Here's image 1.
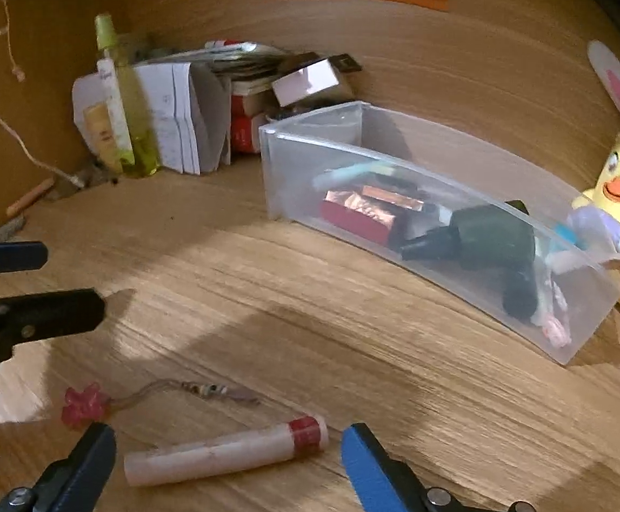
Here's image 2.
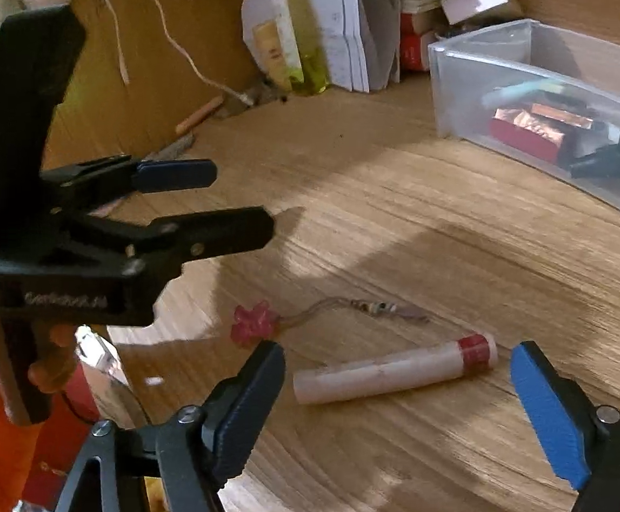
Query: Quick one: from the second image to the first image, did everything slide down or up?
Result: Down.
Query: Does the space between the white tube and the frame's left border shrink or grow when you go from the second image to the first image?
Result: Shrink.
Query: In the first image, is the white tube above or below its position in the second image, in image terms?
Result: Below.
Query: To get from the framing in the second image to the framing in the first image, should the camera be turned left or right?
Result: Right.
